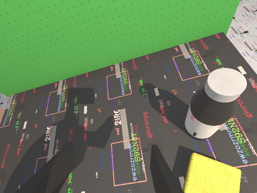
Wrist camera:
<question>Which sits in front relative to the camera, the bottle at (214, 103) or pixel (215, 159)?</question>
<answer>The bottle at (214, 103)</answer>
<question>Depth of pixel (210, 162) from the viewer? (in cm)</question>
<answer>19 centimetres</answer>
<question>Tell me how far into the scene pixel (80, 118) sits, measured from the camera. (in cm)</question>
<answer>32 centimetres</answer>
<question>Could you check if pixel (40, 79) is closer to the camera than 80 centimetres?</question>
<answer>Yep</answer>
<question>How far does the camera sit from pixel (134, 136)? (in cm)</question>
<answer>27 centimetres</answer>
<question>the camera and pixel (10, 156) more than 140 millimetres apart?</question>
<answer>Yep</answer>
